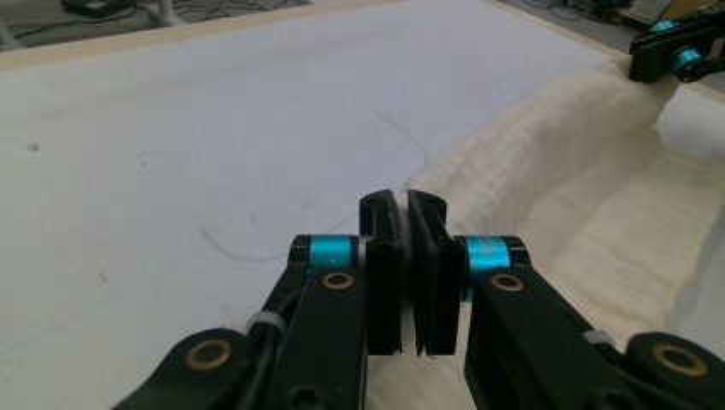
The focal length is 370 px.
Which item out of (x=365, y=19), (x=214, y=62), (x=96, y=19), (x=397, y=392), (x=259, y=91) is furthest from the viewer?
(x=96, y=19)

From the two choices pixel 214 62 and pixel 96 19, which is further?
pixel 96 19

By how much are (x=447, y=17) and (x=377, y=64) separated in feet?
0.559

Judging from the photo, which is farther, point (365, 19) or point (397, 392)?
point (365, 19)

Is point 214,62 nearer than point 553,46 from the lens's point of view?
Yes

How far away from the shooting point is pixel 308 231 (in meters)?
0.184

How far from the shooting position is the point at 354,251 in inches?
3.22

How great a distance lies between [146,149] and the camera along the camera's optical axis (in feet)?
0.685

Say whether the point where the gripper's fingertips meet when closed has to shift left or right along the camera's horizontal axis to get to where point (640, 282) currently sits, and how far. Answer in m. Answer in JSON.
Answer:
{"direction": "right", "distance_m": 0.133}

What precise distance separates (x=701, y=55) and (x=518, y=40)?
21.9 centimetres

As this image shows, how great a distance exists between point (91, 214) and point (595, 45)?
0.531 metres

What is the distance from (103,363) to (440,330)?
0.124 meters

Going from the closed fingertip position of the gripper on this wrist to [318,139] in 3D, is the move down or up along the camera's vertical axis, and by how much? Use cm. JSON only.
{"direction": "up", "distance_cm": 4.9}

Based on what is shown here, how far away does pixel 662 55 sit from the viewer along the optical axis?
227mm

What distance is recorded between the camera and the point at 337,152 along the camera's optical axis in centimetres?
23.1

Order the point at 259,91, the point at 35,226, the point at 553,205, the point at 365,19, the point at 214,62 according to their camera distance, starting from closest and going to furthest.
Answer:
the point at 35,226, the point at 553,205, the point at 259,91, the point at 214,62, the point at 365,19

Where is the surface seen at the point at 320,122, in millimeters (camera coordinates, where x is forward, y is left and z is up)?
(250, 28, 56)

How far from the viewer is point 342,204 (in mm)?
200

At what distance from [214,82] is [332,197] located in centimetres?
13.9

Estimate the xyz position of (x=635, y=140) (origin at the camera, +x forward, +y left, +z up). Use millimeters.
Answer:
(264, -195, 46)

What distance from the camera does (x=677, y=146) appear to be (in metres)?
0.298

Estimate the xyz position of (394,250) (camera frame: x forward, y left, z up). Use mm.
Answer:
(78, -7, -9)

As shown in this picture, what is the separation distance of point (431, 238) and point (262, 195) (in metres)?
0.134

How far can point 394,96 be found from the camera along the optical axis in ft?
0.945

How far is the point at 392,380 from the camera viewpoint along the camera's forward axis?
0.134 metres

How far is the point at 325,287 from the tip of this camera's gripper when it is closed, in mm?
49

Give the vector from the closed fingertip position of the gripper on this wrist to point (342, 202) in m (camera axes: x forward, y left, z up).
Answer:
(0.087, 0.020, 0.009)
